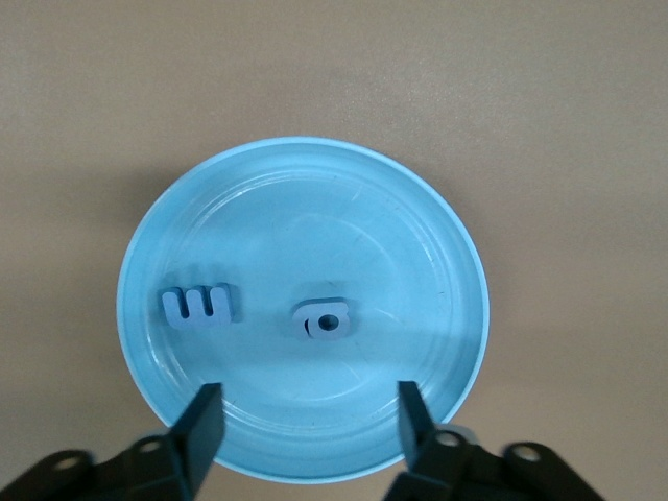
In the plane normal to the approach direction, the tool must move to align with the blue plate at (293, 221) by 1 centimetre to the left and 7 centimetres up.
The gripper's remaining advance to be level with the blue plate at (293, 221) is 7 centimetres.
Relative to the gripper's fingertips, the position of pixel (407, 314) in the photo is higher.
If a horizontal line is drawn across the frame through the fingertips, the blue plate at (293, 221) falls above it.
